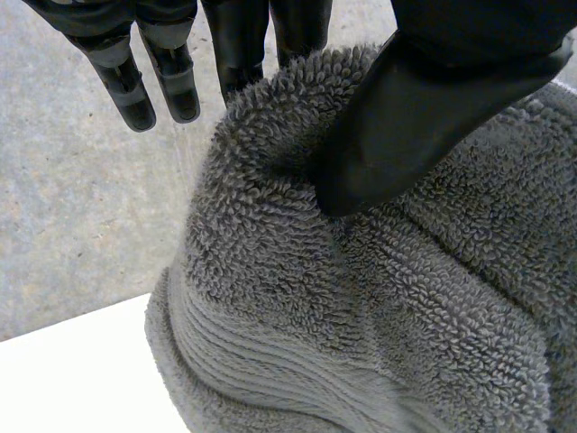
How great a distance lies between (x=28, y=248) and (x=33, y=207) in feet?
0.211

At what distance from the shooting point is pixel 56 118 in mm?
547

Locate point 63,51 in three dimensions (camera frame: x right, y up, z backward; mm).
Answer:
(-349, 259, -542)

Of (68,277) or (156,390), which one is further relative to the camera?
(68,277)

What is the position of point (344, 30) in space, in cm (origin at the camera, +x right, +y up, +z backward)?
(12.3, 42.0, -78.0)

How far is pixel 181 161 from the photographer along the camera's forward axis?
645mm

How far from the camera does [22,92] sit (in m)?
0.523

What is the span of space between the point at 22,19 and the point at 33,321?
0.459 meters

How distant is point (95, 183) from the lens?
58.3cm

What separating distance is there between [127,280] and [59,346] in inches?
5.69

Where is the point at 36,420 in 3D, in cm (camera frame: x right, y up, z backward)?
(-27.3, -21.7, -37.9)

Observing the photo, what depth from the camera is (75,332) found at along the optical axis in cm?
54.4

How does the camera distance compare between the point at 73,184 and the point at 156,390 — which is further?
the point at 73,184

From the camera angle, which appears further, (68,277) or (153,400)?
(68,277)

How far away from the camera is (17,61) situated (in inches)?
20.35

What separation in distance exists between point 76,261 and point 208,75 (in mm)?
398

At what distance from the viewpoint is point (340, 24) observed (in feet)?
2.538

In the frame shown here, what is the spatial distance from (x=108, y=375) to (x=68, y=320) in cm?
20.7

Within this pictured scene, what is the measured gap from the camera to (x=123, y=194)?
0.605 m

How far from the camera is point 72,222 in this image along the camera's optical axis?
0.573 meters

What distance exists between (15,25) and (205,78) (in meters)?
0.279
